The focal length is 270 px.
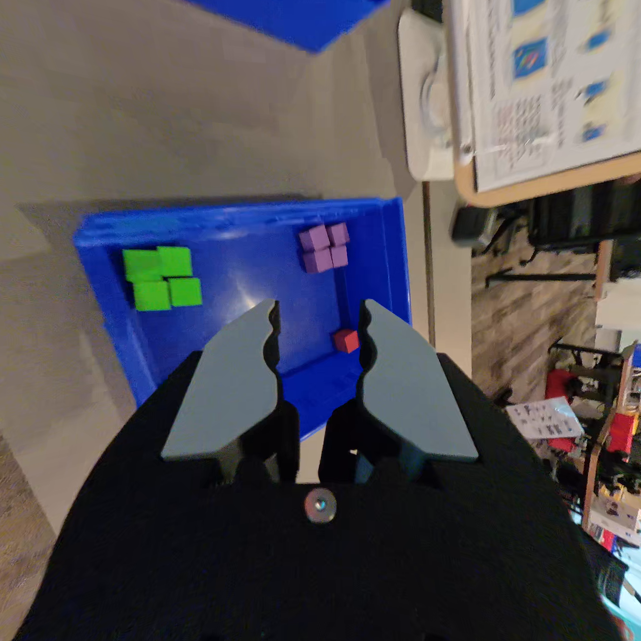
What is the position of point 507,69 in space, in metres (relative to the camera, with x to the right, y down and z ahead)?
(0.221, -0.296, 0.317)

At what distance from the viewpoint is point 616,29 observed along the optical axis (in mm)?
280

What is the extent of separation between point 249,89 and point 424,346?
33.8 cm

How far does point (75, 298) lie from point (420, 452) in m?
0.286

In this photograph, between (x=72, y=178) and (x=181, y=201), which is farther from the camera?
(x=181, y=201)

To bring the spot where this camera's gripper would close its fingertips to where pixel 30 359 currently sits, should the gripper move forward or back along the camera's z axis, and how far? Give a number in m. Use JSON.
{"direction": "forward", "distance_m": 0.070}

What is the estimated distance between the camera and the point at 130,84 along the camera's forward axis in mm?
229

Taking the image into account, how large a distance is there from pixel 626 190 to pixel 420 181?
6.135ft

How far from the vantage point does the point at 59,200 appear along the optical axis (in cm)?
21.3

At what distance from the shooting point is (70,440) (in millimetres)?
235

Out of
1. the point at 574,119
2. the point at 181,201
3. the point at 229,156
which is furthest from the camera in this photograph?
the point at 574,119

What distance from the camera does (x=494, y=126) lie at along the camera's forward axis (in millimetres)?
341

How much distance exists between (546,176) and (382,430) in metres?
0.443

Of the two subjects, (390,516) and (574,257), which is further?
(574,257)

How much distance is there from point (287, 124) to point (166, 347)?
0.287m

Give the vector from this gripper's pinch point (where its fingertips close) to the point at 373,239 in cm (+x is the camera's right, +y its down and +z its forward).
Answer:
(6.7, -9.4, 19.5)

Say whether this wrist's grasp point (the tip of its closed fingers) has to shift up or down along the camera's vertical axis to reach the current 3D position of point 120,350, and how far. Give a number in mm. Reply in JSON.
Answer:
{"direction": "down", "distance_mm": 31}

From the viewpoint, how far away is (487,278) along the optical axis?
221.1 centimetres

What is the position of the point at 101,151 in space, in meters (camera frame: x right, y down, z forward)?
(-0.183, -0.141, 0.224)

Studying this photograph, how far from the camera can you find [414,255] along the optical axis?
489 millimetres

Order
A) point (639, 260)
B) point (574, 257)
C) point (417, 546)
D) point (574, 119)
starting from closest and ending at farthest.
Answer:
1. point (417, 546)
2. point (574, 119)
3. point (639, 260)
4. point (574, 257)

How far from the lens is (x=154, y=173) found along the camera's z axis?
0.813 feet

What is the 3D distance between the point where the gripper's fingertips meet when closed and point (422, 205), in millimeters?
438

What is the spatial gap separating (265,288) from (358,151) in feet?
0.797

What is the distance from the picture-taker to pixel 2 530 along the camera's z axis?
2.412ft

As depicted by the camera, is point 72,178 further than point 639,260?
No

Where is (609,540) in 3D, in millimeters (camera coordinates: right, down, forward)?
(2340, 1780, 2178)
